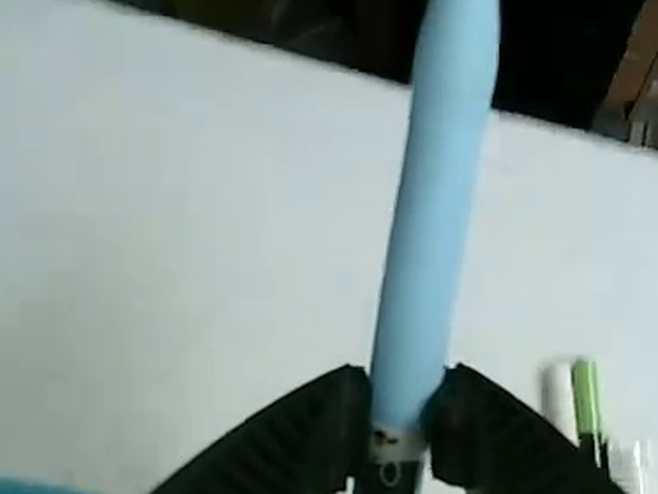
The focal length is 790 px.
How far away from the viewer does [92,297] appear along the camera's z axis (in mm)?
417

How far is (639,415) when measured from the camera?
37.4 centimetres

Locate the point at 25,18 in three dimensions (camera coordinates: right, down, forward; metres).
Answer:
(-0.182, -0.138, 0.516)

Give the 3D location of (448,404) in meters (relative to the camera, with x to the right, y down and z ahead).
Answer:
(0.019, 0.026, 0.128)

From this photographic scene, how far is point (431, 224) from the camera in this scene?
129 millimetres

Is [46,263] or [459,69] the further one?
[46,263]

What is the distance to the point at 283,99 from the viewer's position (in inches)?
18.91

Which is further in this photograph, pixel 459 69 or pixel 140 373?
pixel 140 373

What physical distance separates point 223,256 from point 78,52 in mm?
169

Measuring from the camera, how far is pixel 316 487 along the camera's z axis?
11.1 cm

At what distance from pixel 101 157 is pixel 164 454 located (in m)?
0.175

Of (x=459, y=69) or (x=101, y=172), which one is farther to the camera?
(x=101, y=172)

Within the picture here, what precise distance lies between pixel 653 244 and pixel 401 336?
1.096ft

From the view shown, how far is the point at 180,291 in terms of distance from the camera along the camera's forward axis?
41.7 centimetres

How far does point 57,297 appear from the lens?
1.369 ft

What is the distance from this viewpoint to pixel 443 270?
0.431 feet

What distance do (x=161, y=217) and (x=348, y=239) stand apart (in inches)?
3.93

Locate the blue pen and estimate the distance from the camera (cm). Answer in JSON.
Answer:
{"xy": [436, 164], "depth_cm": 12.8}
